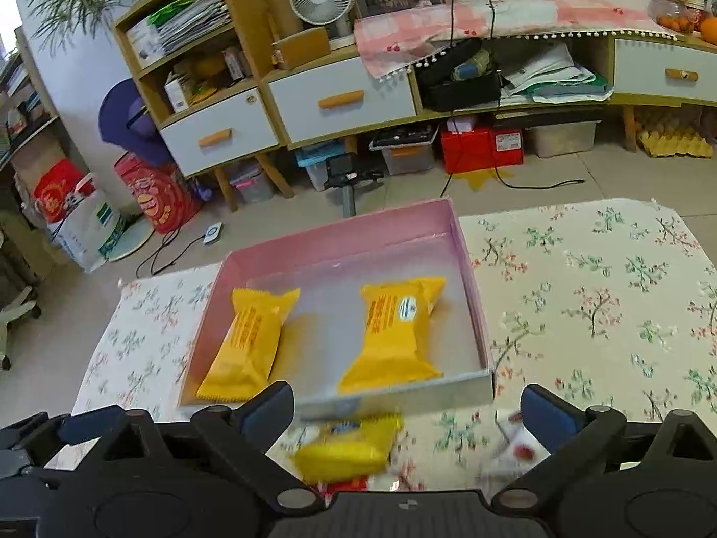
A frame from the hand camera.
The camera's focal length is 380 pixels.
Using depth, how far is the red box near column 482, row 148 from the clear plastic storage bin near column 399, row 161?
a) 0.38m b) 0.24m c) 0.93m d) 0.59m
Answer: b
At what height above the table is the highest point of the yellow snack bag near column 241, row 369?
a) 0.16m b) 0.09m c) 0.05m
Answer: c
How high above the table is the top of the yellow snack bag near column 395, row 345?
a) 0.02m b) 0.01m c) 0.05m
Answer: c
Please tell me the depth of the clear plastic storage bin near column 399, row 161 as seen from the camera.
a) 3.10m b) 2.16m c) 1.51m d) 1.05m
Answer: d
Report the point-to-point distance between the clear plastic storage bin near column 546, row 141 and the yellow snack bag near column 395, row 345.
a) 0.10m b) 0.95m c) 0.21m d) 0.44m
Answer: b
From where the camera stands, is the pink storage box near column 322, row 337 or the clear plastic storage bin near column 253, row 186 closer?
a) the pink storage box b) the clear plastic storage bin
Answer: a
